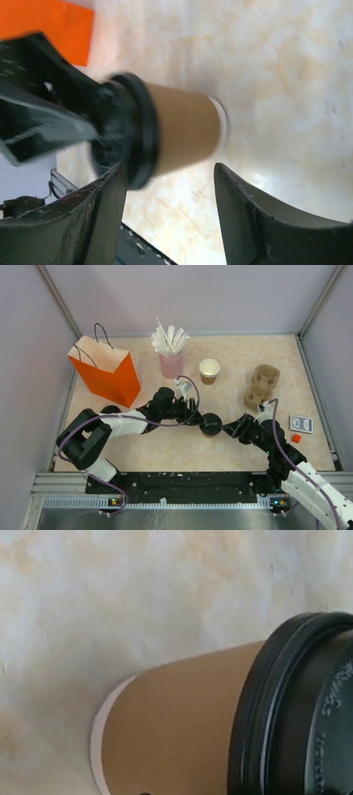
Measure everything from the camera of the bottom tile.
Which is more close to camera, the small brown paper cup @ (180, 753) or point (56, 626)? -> The small brown paper cup @ (180, 753).
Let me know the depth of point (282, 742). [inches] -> 5.3 inches.
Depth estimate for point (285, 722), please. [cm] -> 13.7 centimeters.
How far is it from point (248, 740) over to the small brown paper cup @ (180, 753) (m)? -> 0.030 meters.
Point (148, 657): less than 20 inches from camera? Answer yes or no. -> Yes.
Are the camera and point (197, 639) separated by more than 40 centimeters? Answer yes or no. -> No.
